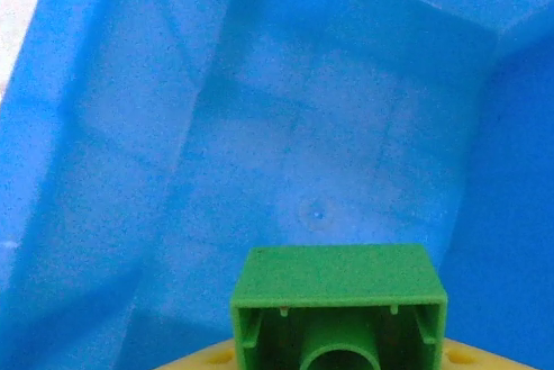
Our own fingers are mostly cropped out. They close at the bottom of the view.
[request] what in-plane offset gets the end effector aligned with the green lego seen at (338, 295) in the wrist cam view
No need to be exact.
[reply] Shift it 0.00 m left and 0.03 m up.
